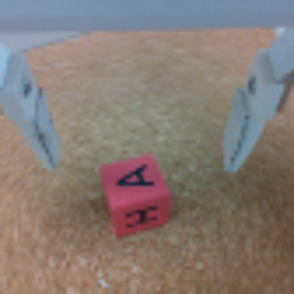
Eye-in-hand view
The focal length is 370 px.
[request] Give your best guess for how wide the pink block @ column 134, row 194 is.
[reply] About 3.1 centimeters across.
